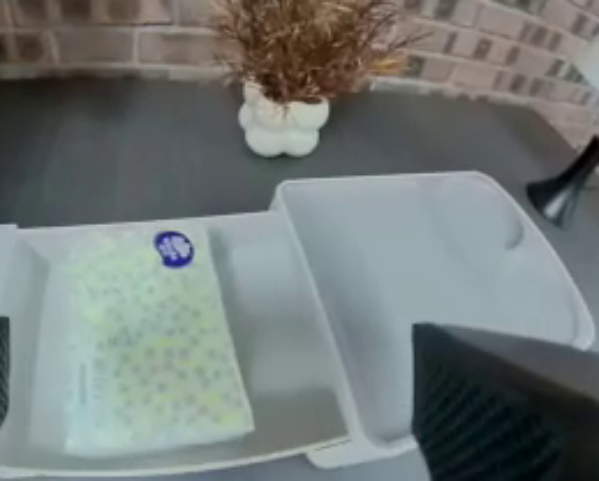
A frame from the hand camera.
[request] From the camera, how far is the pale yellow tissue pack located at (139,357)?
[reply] 6.6 inches
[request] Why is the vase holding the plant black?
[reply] The vase isn't black; it's white.
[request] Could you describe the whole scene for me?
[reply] A pale container sits on a dark grey surface, with a patterned plastic-wrapped pack in its left part and nothing in its right part. Behind it, a brownish plant stands in a rounded pot against a brick wall. Parts of my dark gripper show at the left and lower right.
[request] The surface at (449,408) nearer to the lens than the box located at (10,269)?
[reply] yes
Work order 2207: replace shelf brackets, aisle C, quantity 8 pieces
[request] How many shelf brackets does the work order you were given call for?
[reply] 8 pieces
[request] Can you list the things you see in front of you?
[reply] I can see a patterned soft pack, a pale tray with two sections, a vase with a dried-looking plant, a black flared object and a brick wall, with my gripper at the edges.
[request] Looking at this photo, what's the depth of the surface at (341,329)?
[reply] 9.2 inches
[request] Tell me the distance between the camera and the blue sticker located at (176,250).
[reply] 8.1 inches
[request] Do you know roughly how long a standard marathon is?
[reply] About 42.2 kilometres
